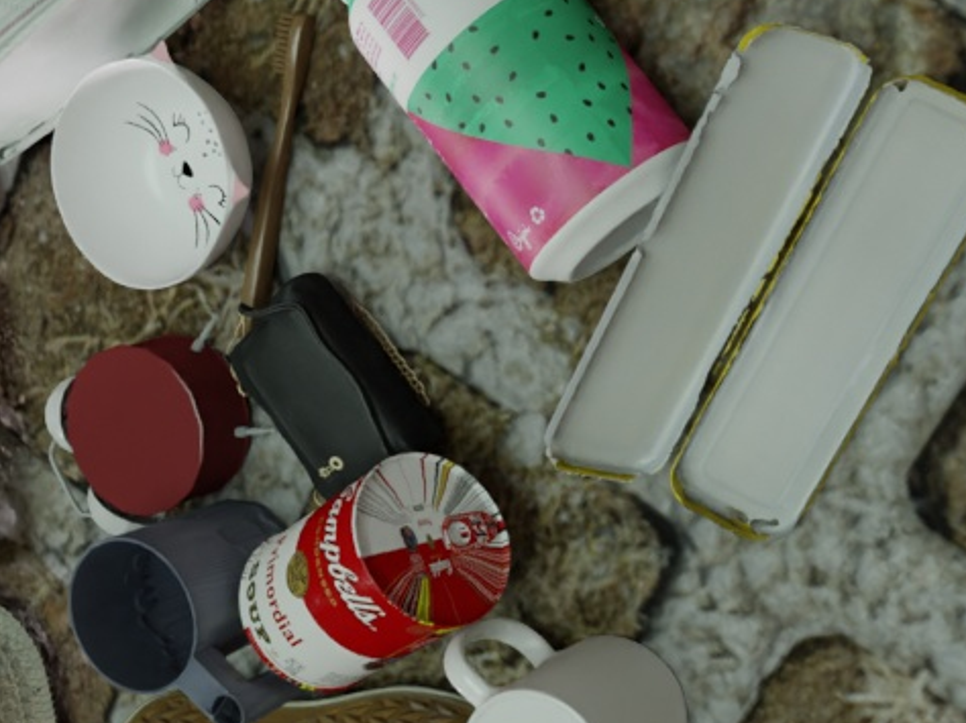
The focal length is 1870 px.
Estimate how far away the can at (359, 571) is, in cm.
91.0
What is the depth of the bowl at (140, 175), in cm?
95.5
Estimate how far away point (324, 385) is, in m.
0.912
